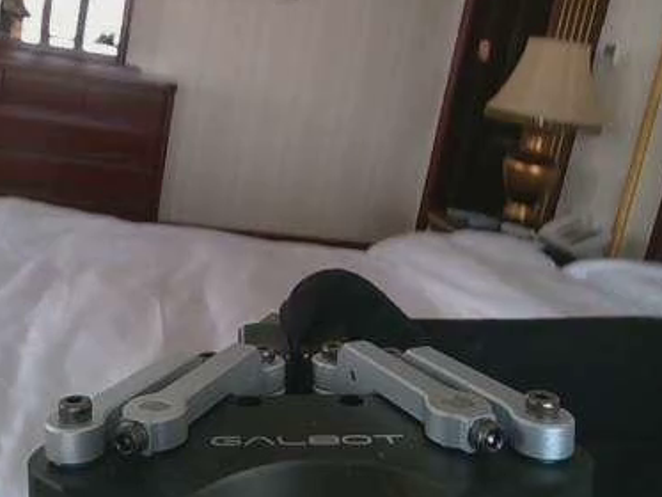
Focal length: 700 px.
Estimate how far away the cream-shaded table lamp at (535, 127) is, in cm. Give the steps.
Real size ≈ 58.5 cm
Edges: (504, 180), (585, 45)
Size in the image = √((585 − 504)² + (180 − 45)²) = 157 px
Depth = focal length × real size ÷ size in the image = 700 × 58.5 ÷ 157 = 260.8 cm
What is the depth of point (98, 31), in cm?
351.0
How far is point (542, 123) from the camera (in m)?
2.686
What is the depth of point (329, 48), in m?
3.787
